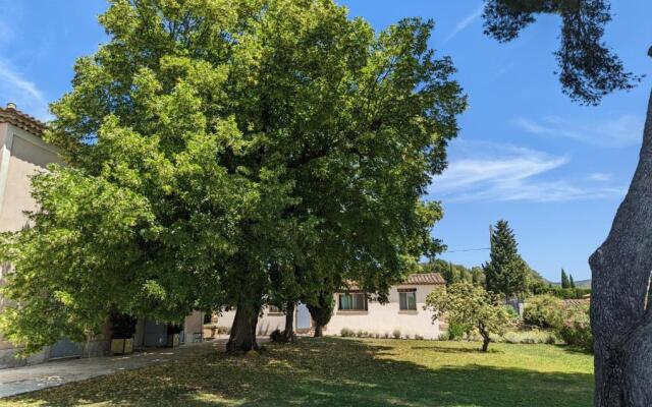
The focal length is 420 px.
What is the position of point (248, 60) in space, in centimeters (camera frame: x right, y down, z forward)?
(-206, -378, 1110)

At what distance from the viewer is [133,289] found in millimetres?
9320

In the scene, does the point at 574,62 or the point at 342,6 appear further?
the point at 342,6

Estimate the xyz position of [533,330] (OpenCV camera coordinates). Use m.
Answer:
(13.75, 8.41, 27.91)

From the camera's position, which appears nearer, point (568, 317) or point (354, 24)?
point (354, 24)

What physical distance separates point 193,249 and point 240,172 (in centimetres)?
288

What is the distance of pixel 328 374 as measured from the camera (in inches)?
531

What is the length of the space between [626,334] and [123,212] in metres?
8.10

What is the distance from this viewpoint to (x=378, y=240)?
13.9 metres

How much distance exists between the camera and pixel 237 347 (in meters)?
17.5

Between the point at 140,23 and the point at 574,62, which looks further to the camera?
the point at 140,23

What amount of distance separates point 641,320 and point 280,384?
9158mm

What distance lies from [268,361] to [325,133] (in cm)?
881

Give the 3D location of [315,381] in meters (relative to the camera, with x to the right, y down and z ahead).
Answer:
(-0.31, 5.19, 12.28)

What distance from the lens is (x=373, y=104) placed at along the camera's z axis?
12812 mm

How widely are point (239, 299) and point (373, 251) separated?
4.97m

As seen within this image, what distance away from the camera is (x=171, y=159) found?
29.8 ft

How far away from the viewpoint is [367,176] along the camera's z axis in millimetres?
13773

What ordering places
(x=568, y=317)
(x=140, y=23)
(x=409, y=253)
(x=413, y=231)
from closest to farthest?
(x=140, y=23) → (x=413, y=231) → (x=409, y=253) → (x=568, y=317)

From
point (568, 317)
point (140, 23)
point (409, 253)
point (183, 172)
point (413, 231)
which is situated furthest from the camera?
point (568, 317)

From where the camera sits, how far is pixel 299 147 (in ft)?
42.8

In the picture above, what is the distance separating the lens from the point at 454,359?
17609 mm

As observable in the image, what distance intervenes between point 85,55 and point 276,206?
27.1ft
